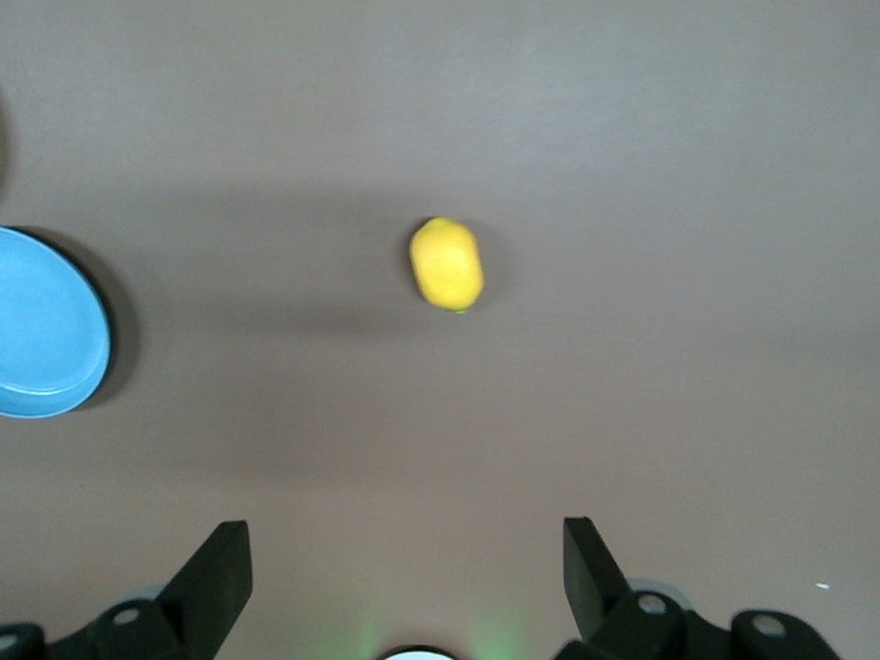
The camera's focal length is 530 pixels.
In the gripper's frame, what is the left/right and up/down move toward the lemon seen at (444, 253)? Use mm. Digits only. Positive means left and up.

(-15, 93)

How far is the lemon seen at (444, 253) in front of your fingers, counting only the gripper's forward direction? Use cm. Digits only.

31.7

